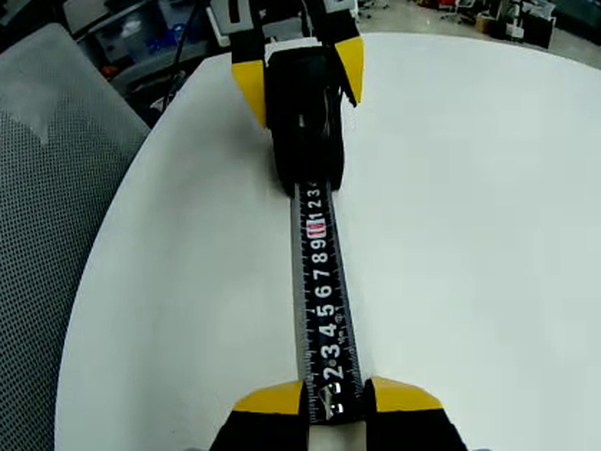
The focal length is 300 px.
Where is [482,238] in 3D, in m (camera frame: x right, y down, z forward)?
(0.111, 0.007, 0.161)

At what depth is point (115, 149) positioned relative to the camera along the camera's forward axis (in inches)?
11.08

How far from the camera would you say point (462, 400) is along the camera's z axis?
10.6cm

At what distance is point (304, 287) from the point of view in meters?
0.14

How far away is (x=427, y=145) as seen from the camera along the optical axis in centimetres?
22.8

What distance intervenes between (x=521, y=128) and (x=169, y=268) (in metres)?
0.34

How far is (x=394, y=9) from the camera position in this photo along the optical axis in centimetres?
377.9

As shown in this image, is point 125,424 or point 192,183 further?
point 192,183

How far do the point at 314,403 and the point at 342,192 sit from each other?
137 mm

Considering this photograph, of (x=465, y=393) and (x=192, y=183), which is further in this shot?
(x=192, y=183)

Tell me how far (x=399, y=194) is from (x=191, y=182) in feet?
0.54

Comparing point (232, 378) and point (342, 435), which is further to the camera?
point (232, 378)

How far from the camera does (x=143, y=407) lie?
4.88 inches

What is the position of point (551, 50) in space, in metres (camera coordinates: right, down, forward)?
(3.261, -2.475, 2.488)

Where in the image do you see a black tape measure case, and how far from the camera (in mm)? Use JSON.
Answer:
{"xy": [304, 103], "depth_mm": 171}

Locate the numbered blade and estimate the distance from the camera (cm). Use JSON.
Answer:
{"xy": [322, 317], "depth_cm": 13.0}

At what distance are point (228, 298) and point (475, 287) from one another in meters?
0.14

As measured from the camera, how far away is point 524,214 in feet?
0.55

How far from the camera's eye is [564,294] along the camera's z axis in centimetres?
12.5
